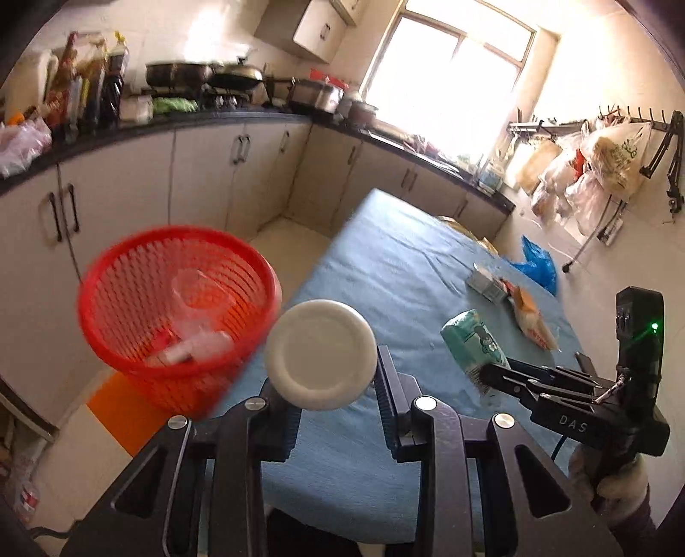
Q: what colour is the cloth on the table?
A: muted blue
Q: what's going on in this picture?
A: A wrist or gripper camera looks over a kitchen with a covered table, a basket and cluttered counters, while a second gripper on the right holds a small packet.
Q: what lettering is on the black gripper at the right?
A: It has "DAS" printed on it in light letters.
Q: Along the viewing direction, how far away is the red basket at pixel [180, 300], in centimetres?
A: 26.3 cm
